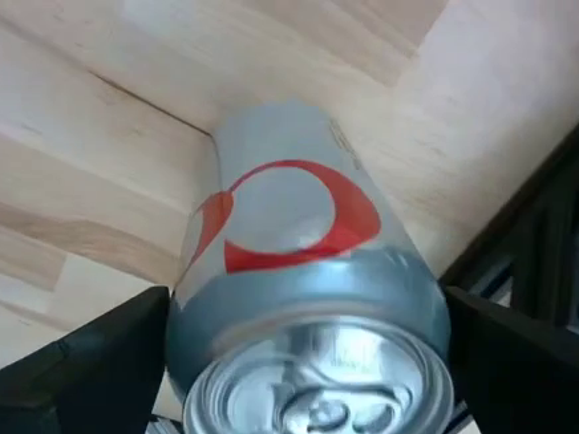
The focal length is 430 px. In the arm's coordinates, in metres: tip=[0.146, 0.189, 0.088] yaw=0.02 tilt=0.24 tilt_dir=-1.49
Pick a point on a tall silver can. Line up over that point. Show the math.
Tall silver can: at (310, 324)
Spot straight below the gripper: (315, 307)
Offset right in the picture ≈ -0.005 m
Offset up in the picture ≈ 0.021 m (as if seen from straight overhead; perspective puts the point's pixel below the landing spot)
Picture right, in the arm's axes = (cos(yaw), sin(yaw)) = (cos(0.02), sin(0.02)) = (1.000, 0.020)
Picture up, in the arm's axes = (-sin(yaw), cos(yaw)) = (-0.020, 1.000)
Move = offset right · picture right + offset up · picture up = -0.005 · (1.000, 0.020) + 0.021 · (-0.020, 1.000) = (-0.005, 0.021) m
Target = tip + move = (0.146, 0.189) + (-0.005, 0.021) = (0.141, 0.210) m
Length of the move = √((-0.005)² + 0.021²) = 0.022 m
Lined up already (within 0.02 m)? 0.022 ≥ 0.02, so no
